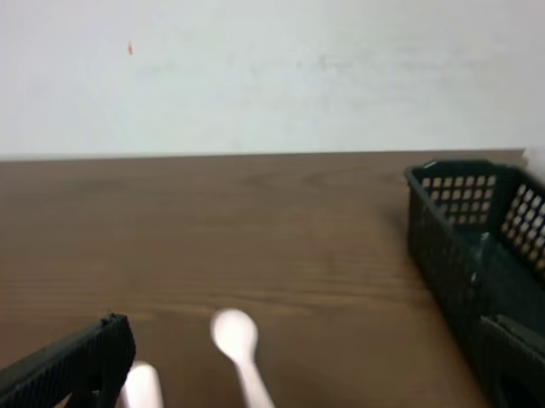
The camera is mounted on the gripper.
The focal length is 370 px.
Query: Looking at this image, is the spoon at [236, 342] placed to the right or the left of the black basket at [502, 261]?
Result: Left.
Query: Moving forward 10 cm, would the gripper's fingertips stop short of the black basket at [502, 261]? Write 1 for yes and 0 for no.
Result: 1
Query: Where is the spoon at [236, 342] vertically in the frame compared to the black basket at [502, 261], up or down?
Result: Down.
